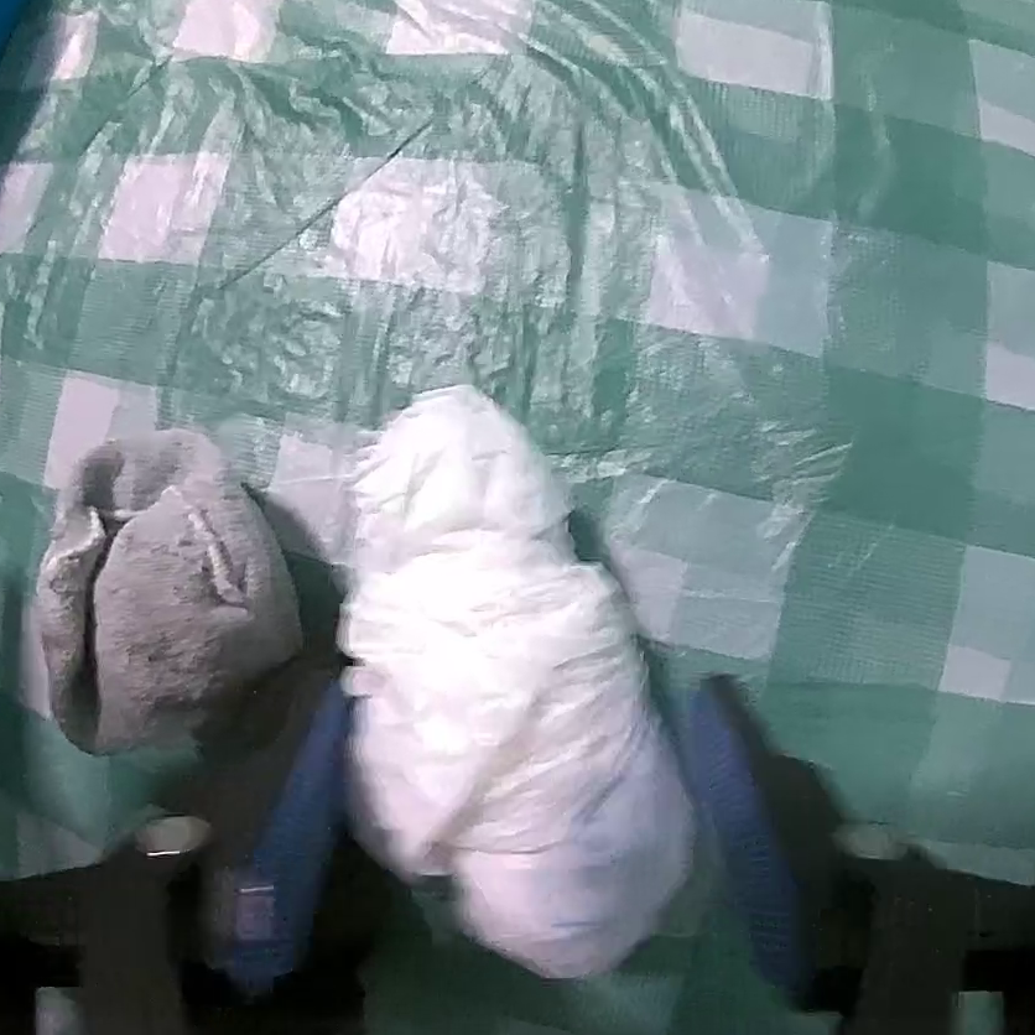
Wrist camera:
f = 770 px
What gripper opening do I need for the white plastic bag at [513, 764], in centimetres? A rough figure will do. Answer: 4 centimetres or so.
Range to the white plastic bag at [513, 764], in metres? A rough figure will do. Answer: Depth: 0.10 metres.
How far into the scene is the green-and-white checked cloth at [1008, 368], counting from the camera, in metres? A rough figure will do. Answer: Roughly 0.13 metres.
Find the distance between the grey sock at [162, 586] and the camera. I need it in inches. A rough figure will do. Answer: About 4 inches.
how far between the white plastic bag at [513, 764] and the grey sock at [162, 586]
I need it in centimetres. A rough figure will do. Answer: My estimate is 6 centimetres.
